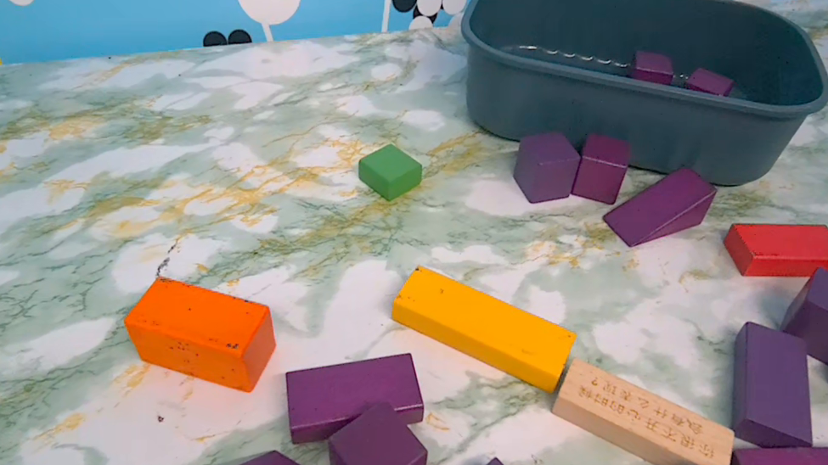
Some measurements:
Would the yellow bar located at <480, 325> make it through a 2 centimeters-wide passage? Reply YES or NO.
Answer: NO
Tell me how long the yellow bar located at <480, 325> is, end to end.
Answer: approx. 8.9 centimeters
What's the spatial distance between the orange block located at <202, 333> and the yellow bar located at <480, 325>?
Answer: approx. 13.3 centimeters
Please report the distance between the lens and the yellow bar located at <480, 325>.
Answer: approx. 28.9 centimeters
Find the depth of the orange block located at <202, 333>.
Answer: approx. 25.8 centimeters
